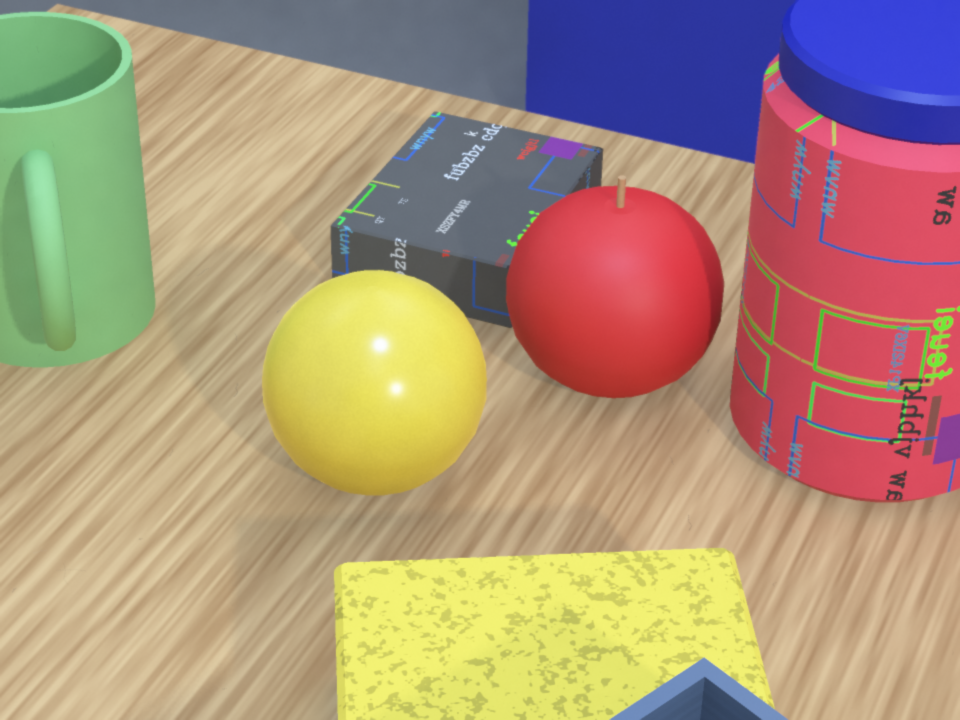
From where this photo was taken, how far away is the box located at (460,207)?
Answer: roughly 703mm
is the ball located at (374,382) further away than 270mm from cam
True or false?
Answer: true
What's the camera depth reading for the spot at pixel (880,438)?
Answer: roughly 595mm
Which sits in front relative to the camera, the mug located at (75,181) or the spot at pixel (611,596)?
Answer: the spot at pixel (611,596)
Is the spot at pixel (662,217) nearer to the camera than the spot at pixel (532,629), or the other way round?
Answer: the spot at pixel (532,629)
